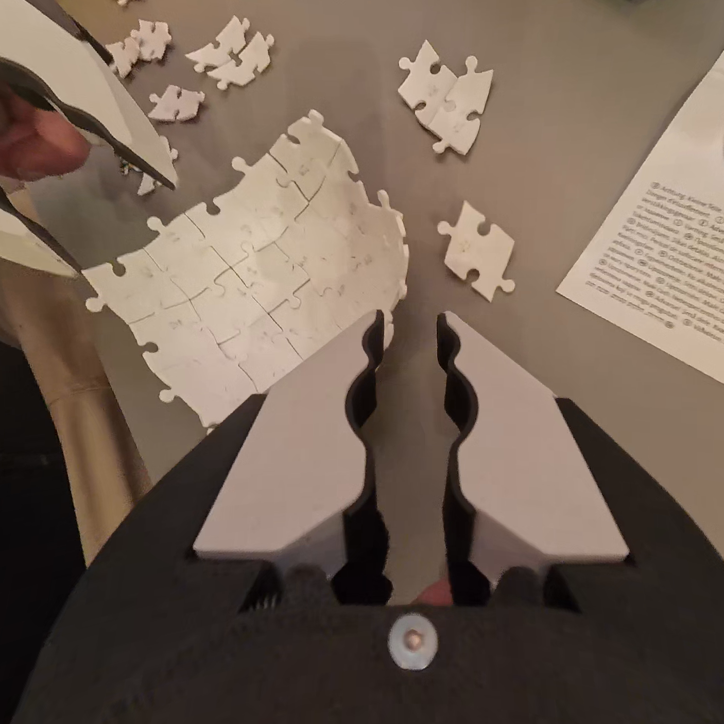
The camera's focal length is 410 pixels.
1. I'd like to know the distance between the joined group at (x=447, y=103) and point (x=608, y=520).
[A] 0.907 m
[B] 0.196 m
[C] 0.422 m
B
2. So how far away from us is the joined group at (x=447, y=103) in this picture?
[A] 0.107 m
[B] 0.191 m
B
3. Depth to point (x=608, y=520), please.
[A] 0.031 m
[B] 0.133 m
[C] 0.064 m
C
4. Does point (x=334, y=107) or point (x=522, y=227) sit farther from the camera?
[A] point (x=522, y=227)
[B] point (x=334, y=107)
B
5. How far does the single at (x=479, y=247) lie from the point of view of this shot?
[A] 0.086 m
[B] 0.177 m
B
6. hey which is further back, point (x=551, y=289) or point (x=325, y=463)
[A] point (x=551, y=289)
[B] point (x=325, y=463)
A
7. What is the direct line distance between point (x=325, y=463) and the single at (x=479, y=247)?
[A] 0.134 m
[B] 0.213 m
A
